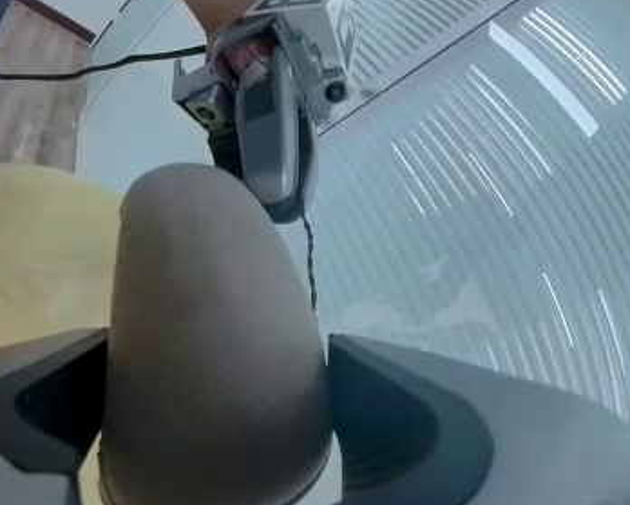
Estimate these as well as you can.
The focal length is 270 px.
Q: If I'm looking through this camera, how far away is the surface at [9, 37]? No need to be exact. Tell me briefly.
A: Measured from the camera, the surface at [9, 37] is 0.64 m away.
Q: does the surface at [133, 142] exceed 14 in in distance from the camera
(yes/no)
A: yes
